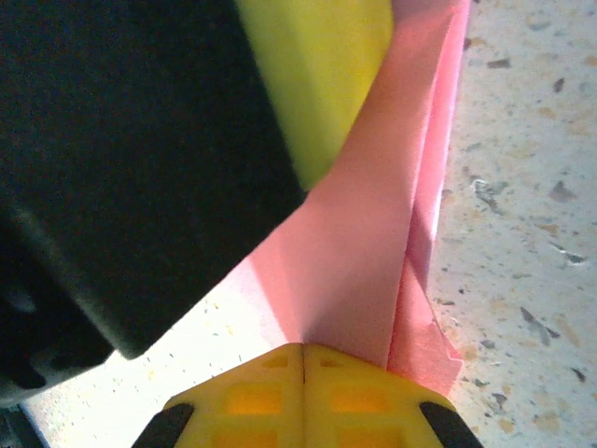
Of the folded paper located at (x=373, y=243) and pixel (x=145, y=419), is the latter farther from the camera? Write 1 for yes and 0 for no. 1
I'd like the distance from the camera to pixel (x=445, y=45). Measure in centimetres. Around 6.2 cm
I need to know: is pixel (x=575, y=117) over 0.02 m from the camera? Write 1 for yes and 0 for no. 1
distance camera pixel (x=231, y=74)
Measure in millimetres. Around 39 mm
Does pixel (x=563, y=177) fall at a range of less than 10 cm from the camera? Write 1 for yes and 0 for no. 1
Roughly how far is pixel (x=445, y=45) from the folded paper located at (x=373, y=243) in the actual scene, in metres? Around 0.039 m
